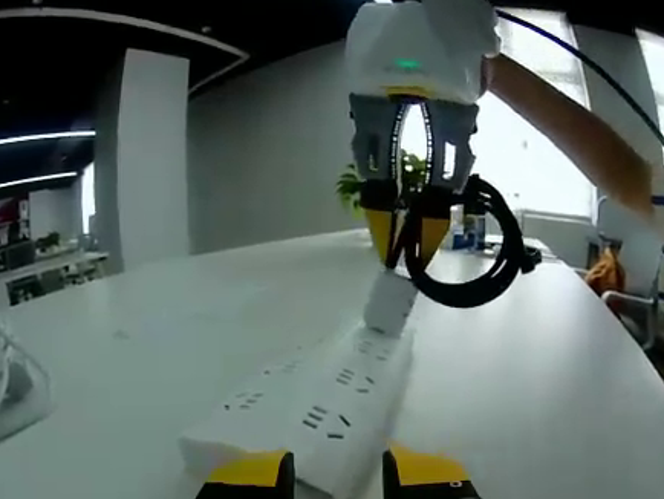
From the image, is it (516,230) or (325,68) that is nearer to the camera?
(516,230)

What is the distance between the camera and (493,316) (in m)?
0.36

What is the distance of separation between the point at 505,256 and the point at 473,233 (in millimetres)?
829

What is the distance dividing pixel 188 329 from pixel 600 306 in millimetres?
597

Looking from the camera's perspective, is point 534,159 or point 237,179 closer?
point 534,159

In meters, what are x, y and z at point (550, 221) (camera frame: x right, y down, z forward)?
(1.531, -0.257, 1.897)

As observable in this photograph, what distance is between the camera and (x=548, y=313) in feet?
1.19

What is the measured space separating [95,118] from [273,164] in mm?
2024

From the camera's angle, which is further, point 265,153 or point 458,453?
point 265,153

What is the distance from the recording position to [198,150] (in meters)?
3.21

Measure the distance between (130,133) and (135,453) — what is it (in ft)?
9.75

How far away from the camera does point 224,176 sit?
121.79 inches

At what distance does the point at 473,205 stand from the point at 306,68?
9.516 feet

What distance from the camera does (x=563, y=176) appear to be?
5.950 feet

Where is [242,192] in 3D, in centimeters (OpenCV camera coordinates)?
(-86.2, -57.4, 302.4)

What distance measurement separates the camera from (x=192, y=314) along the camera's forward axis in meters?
0.40

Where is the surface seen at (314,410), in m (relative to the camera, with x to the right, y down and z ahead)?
(-0.009, 0.086, 0.157)

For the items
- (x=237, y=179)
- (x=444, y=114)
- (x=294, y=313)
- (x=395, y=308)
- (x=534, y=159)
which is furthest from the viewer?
(x=237, y=179)

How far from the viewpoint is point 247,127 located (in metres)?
2.91

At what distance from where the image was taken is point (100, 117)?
2.40m

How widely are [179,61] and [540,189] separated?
11.076 ft

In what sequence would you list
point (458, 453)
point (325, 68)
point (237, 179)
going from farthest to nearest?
point (237, 179) > point (325, 68) > point (458, 453)

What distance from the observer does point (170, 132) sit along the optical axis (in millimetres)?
2640
